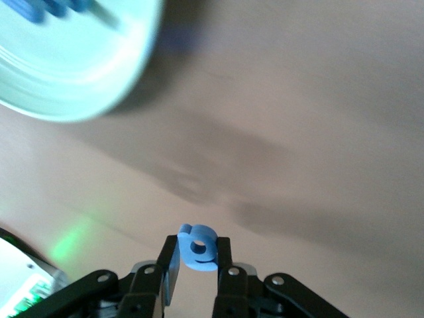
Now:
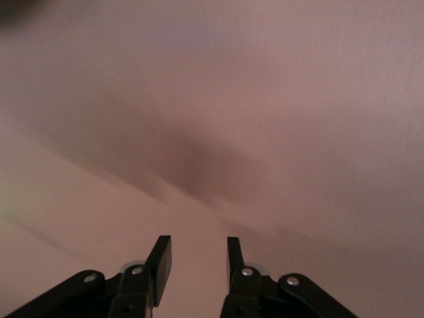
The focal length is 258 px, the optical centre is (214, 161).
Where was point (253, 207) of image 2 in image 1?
[412, 272]
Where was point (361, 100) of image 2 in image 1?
out of view
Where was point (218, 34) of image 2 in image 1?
[402, 118]
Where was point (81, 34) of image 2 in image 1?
[217, 119]
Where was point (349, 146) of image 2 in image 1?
out of view
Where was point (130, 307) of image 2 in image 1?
on the gripper
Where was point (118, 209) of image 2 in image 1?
[247, 260]
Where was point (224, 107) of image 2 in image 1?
[394, 188]
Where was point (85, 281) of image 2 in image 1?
on the gripper
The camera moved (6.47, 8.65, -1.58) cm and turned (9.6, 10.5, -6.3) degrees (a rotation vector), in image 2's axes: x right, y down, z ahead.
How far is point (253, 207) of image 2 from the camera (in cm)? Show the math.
In image 1: (412, 272)
Lens distortion: small
Corrected for the turn = (412, 272) rotated by (-9.6, -10.5, 6.3) degrees = (345, 330)
Shift in y = 330 − 207 = 123 px
Pixels from centre = 330 − 161 = 169 px
Depth = (focal length × move down − pixels from centre × move ahead) ÷ shift = (258 × 8.65 − 169 × (-1.58)) ÷ 123 = (2231.7 − (-267.02)) ÷ 123 = 2498.72 ÷ 123 = 20.3 cm
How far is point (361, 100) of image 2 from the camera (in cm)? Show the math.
In image 1: out of view, so can't triangulate
Depth by eye ≈ 15.1 cm
